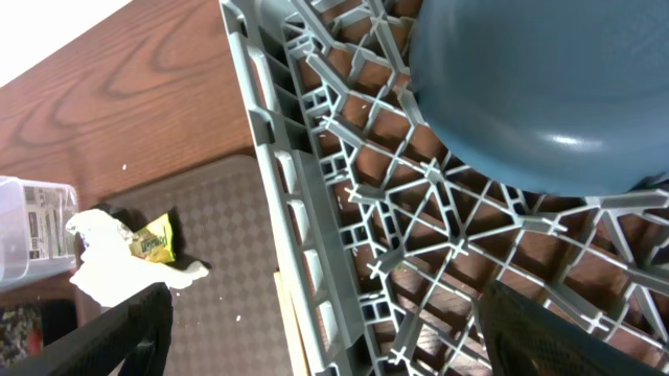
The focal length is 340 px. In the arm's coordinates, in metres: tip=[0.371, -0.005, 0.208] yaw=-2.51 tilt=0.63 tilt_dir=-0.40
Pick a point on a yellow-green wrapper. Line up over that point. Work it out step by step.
Yellow-green wrapper: pixel (152, 249)
Spot straight below the gripper: (417, 252)
Gap right in the picture ≈ -0.301 m
Gap up in the picture ≈ -0.009 m
Picture right, in the arm's axes = (cos(yaw), sin(yaw)) = (cos(-2.51), sin(-2.51)) = (-0.807, -0.590)
Picture up, in the arm's axes = (-sin(yaw), cos(yaw)) = (0.590, -0.807)
Move = gap right · picture right + gap up · picture up = -0.301 · (-0.807, -0.590) + (-0.009) · (0.590, -0.807) = (0.238, 0.185) m
Target = tip + move = (0.371, -0.005) + (0.238, 0.185) = (0.609, 0.180) m
Length of the move = √(0.238² + 0.185²) = 0.301 m
Lined up before the move (within 0.02 m)? 0.301 ≥ 0.02, so no
